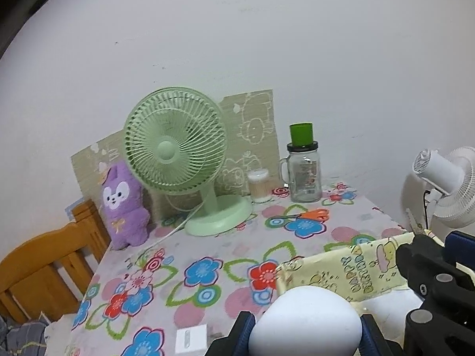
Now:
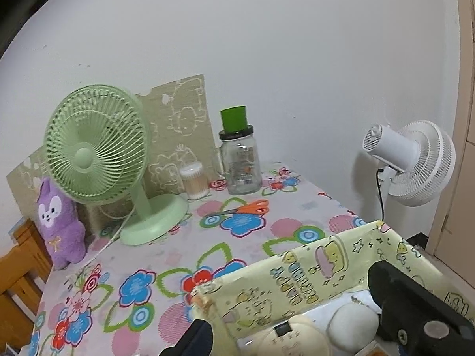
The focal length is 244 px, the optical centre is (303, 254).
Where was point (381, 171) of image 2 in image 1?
[428, 192]
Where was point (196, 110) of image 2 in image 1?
[264, 122]
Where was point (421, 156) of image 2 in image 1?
[465, 180]
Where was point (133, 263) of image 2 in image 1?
[199, 250]
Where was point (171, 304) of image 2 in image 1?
[238, 287]
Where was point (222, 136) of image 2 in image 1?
[290, 148]
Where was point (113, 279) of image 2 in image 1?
[177, 262]
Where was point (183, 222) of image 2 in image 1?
[248, 221]
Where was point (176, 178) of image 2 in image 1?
[241, 181]
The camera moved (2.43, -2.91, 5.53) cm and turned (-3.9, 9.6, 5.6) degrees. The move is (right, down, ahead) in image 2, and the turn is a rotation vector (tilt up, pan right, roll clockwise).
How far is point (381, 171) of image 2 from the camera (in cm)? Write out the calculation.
Match in image 1: (428, 192)
Lens distortion: too large to triangulate
Depth by eye ≈ 67.2 cm
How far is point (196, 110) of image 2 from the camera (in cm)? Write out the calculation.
Match in image 1: (264, 122)
Lens distortion: too large to triangulate
Depth by eye ≈ 45.8 cm
